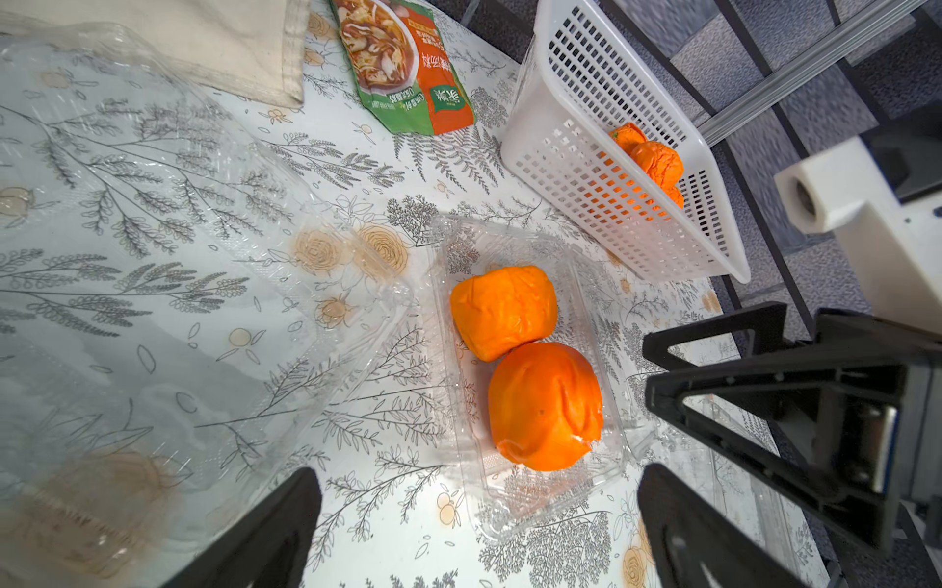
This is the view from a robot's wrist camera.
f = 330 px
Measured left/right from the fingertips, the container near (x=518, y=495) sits 1.2 inches right.
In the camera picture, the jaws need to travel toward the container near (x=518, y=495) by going down.
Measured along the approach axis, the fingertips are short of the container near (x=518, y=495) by 3.3 inches.
